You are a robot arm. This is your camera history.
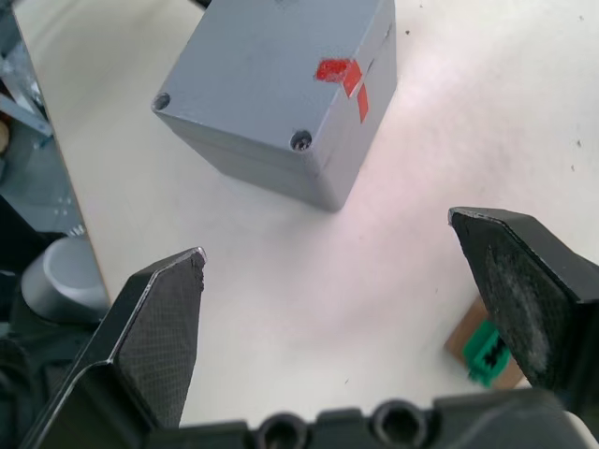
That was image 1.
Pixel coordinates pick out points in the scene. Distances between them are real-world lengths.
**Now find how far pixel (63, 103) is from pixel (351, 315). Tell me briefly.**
Roughly 22.0 centimetres in a straight line.

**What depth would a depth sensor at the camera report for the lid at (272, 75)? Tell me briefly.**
I'd say 12.2 centimetres.

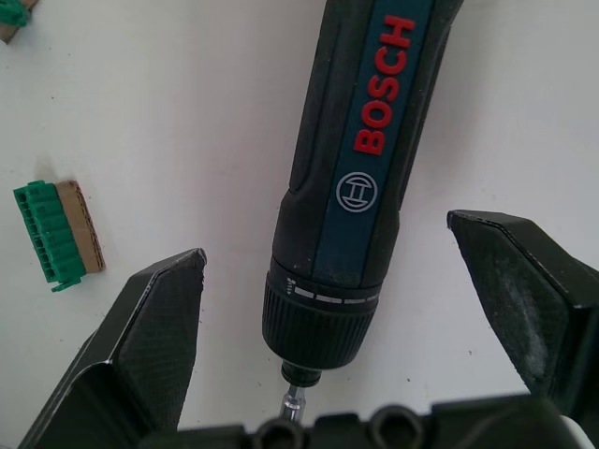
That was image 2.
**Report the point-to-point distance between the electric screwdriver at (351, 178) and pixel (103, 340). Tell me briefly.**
Around 6.9 centimetres, point to point.

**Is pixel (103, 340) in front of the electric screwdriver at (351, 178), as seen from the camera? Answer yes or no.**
yes

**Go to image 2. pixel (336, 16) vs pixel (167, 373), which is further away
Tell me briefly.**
Pixel (336, 16) is further away.

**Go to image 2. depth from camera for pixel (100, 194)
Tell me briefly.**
Roughly 15.7 centimetres from the viewpoint.

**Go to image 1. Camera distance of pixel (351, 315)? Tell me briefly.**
Close to 14.5 centimetres.

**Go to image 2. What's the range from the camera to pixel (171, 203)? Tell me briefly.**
Looks like 15.0 centimetres.

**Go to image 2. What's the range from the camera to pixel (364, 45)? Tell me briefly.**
Roughly 9.2 centimetres.

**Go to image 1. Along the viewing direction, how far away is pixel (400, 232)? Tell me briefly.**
That's 15.3 centimetres.

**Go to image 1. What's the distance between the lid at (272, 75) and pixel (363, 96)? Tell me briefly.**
They're about 3.5 centimetres apart.

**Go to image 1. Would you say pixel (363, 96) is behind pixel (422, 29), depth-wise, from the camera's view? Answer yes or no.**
no

